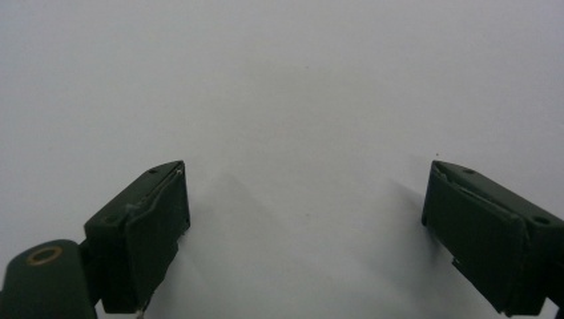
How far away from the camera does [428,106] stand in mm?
127

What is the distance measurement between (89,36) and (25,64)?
0.106 feet

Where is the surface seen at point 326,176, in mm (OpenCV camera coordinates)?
(17, 7, 111)

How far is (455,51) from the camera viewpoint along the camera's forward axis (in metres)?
0.144

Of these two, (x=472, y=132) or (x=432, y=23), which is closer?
(x=472, y=132)

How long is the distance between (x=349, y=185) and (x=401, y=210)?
2.0cm

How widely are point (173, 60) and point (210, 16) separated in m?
0.037

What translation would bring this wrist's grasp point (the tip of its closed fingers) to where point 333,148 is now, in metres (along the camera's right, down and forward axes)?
(0.012, -0.011, 0.005)

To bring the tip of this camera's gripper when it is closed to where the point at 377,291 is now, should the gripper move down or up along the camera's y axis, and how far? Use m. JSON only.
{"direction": "down", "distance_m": 0.036}

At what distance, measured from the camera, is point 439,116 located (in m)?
0.124

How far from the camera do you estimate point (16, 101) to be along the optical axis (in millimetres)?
131

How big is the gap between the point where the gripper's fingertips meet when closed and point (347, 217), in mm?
22

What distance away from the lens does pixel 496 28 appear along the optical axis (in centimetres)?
15.2

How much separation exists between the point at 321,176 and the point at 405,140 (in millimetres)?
39

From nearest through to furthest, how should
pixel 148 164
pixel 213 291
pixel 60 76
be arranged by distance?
pixel 213 291, pixel 148 164, pixel 60 76

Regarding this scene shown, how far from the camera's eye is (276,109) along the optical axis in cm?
12.7

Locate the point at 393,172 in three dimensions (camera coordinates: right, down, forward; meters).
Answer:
(0.043, 0.005, 0.112)

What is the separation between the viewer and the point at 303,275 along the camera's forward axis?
94 millimetres

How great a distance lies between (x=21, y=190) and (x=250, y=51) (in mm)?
112

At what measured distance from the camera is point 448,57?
0.141 metres

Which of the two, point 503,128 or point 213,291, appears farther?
point 503,128

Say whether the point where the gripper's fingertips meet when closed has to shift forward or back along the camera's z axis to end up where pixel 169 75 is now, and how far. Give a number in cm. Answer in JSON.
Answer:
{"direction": "forward", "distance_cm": 2.5}

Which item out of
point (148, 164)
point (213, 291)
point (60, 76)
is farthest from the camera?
point (60, 76)

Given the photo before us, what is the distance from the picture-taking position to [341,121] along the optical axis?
0.124 meters

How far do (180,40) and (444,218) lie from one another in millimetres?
143

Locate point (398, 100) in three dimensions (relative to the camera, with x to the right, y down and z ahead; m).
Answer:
(0.052, -0.026, 0.129)

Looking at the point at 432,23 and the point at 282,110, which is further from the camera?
the point at 432,23
